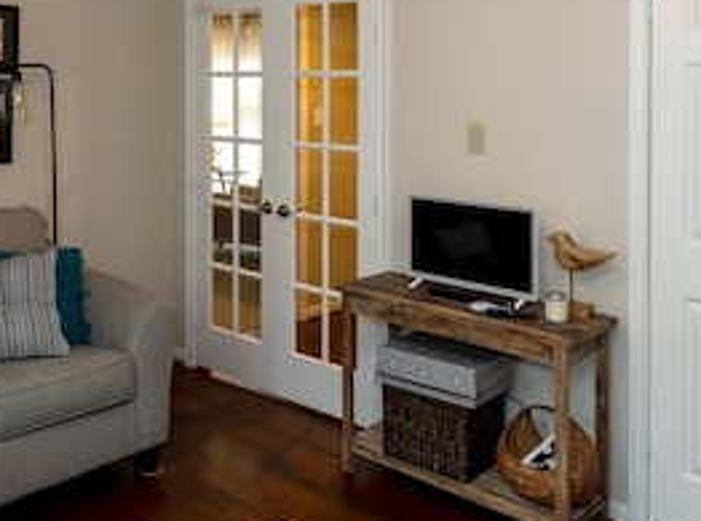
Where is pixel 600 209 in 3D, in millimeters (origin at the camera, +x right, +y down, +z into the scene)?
(859, -188, 3456)

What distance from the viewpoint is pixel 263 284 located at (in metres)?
4.52

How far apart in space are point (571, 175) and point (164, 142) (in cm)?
218

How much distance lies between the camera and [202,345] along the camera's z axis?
4825mm

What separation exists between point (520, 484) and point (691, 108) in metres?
1.39

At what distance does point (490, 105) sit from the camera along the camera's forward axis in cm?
369

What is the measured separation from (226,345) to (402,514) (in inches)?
63.6

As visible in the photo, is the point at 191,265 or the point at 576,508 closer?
the point at 576,508

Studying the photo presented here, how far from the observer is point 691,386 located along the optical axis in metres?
3.34

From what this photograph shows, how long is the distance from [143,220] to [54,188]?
604mm

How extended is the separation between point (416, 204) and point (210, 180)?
1355 millimetres

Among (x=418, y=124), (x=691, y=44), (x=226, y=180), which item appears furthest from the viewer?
(x=226, y=180)

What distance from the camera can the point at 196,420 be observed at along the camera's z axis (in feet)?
13.6

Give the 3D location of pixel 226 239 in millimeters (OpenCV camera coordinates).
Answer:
(-665, -114, 4666)

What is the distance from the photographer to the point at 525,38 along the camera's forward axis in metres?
3.57

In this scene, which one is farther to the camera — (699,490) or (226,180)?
(226,180)

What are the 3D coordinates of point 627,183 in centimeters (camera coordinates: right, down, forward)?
(93, -28, 338)

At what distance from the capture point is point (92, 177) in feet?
14.3

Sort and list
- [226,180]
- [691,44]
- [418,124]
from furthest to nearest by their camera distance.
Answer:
[226,180], [418,124], [691,44]

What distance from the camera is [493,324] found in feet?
10.7

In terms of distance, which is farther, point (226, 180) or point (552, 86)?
point (226, 180)

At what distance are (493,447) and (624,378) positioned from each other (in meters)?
0.53

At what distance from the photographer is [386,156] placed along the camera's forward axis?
400 cm
